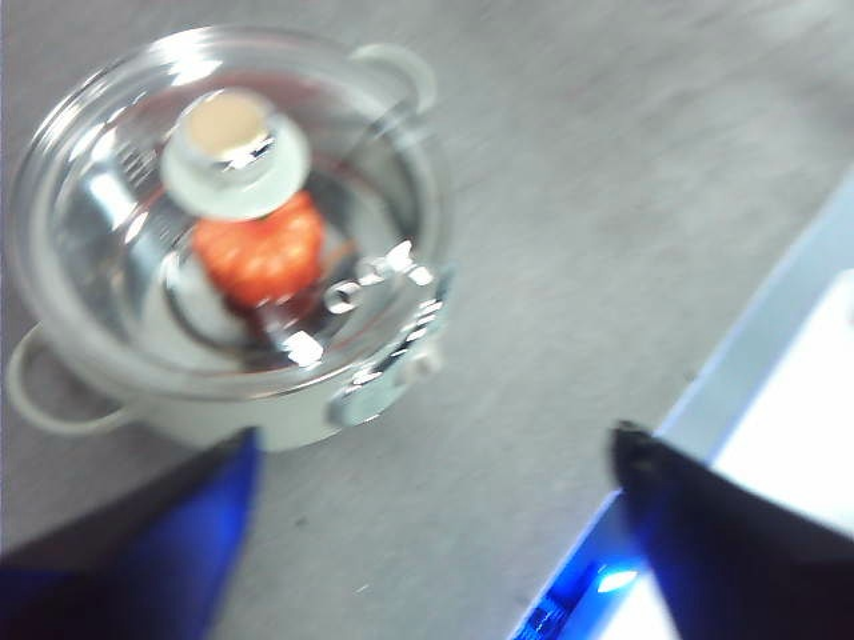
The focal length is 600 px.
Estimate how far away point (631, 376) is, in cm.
48.3
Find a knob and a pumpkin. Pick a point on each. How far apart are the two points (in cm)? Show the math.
Knob: pixel (236, 146), depth ≈ 29.6 cm
Pumpkin: pixel (262, 251), depth ≈ 38.6 cm
Offset across the image ≈ 4.3 cm
Depth offset = 38.6 - 29.6 = 9.0 cm
Distance = √(offset across the image² + depth offset²) = √(4.3² + 9.0²) = 10.0 cm
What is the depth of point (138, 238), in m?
0.405
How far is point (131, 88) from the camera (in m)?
0.372
